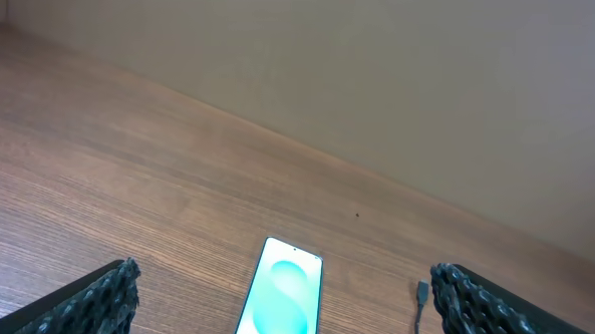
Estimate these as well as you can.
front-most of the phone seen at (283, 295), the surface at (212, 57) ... the phone seen at (283, 295)
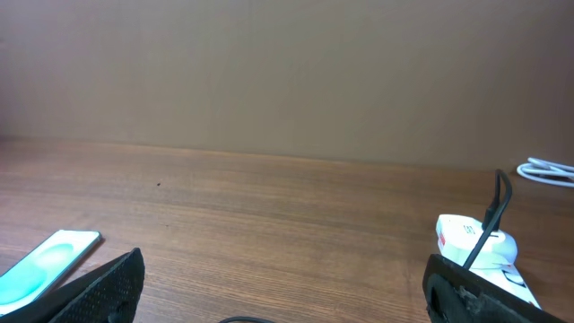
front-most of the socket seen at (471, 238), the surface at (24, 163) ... the socket seen at (471, 238)
